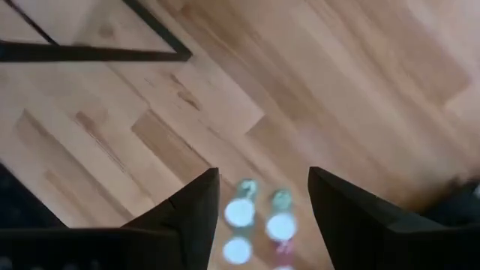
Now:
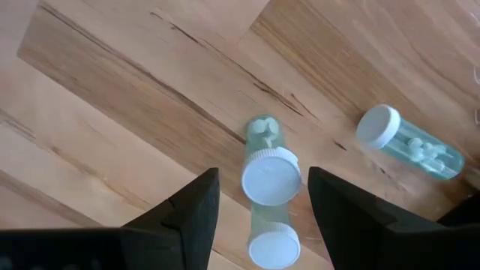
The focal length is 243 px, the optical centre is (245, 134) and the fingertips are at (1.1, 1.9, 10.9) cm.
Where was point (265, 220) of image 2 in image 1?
[233, 233]
